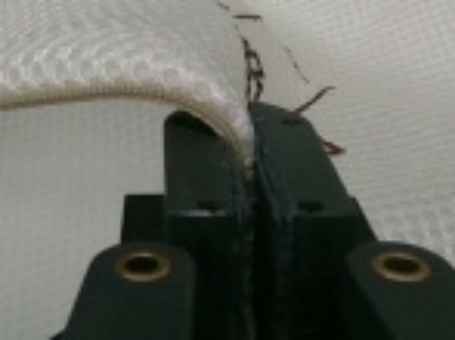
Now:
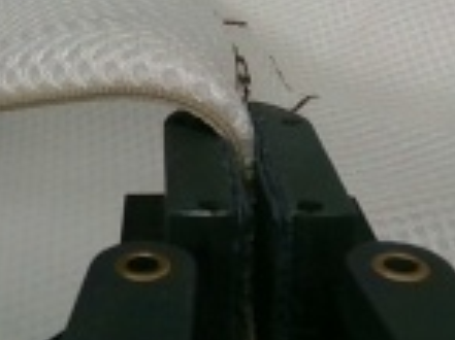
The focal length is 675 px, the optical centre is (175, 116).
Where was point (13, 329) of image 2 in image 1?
[30, 325]
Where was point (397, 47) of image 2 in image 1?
[413, 48]
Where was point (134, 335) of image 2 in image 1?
on the gripper
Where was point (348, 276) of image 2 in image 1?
on the gripper
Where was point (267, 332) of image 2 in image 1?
on the gripper
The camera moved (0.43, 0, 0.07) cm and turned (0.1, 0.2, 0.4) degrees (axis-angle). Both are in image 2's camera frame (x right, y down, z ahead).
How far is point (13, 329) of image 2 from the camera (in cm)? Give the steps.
In image 1: (30, 325)
Lens distortion: small
With the camera's turn undone = (30, 325) rotated by (-0.1, -0.2, -0.4) degrees = (29, 327)
Parallax in x = 29 - 13 = 16 px
Pixels from centre = 29 - 175 = -146 px
Depth = (focal length · move right - pixels from centre · move ahead) / parallax = (675 · 0.43 - (-146) · 0.07) / 16 = (290.25 - (-10.22)) / 16 = 300.47 / 16 = 18.8 cm
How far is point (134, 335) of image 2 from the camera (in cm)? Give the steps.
In image 1: it moves with the camera, so can't triangulate
Depth by eye ≈ 6.1 cm
